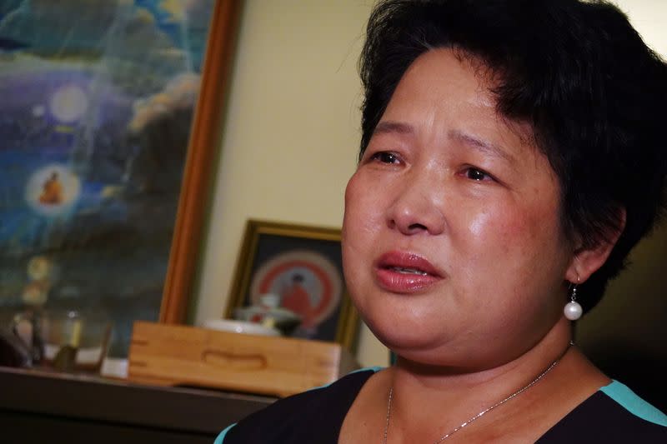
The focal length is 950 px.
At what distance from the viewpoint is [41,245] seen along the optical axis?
254 cm

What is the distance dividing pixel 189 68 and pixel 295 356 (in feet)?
3.06

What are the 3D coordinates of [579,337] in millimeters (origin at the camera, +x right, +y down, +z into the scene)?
(382, 180, 1479)

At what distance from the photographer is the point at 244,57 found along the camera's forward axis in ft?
8.62

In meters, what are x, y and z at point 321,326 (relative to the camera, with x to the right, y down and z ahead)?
(-0.03, 0.26, 2.39)

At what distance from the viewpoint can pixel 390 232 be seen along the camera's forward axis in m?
1.12

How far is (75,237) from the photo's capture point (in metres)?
2.53

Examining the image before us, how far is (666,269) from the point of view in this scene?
1.25 meters

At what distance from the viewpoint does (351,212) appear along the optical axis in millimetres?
1182

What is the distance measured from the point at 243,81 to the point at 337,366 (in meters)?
0.97

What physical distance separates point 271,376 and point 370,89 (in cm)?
84

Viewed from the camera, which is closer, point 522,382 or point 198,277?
point 522,382

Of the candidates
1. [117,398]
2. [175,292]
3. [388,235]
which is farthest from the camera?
[175,292]

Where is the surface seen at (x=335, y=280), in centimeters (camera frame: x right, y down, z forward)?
(1, 15, 240)

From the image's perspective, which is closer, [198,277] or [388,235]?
[388,235]

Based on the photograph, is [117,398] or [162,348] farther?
[162,348]

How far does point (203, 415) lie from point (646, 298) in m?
0.82

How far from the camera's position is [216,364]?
2018 millimetres

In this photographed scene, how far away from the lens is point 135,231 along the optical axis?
2492 millimetres

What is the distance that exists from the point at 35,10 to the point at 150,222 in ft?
2.31

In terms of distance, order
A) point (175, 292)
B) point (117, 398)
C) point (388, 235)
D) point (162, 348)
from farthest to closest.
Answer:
1. point (175, 292)
2. point (162, 348)
3. point (117, 398)
4. point (388, 235)

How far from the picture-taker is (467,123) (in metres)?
1.11

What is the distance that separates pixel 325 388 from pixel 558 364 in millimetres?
374
